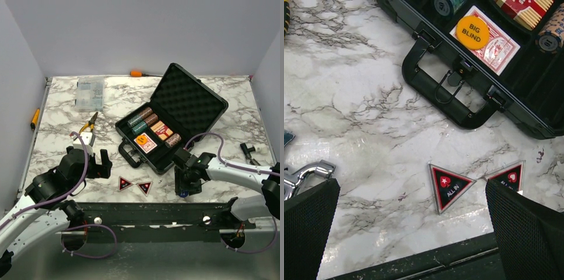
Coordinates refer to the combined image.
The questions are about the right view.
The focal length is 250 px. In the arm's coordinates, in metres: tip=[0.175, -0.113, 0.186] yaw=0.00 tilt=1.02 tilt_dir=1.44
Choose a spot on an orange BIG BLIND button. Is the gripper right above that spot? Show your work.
Orange BIG BLIND button: pixel (474, 32)
Spot straight below the gripper: (389, 184)
Error right in the picture ≈ 0.110 m
Error up in the picture ≈ 0.208 m
Picture right, in the arm's axes = (cos(yaw), sin(yaw)) = (cos(0.00), sin(0.00)) = (1.000, 0.000)
Picture up, in the arm's axes = (-sin(yaw), cos(yaw)) = (0.000, 1.000)
Move = error right * picture right + error up * picture up = 0.110 * (1.000, 0.000) + 0.208 * (0.000, 1.000) = (0.110, 0.208) m
New position = tip + move = (0.175, -0.113) + (0.110, 0.208) = (0.285, 0.095) m
Distance to move = sqrt(0.110^2 + 0.208^2) = 0.235 m
Lined up (within 0.02 m)? 0.235 >= 0.02, so no
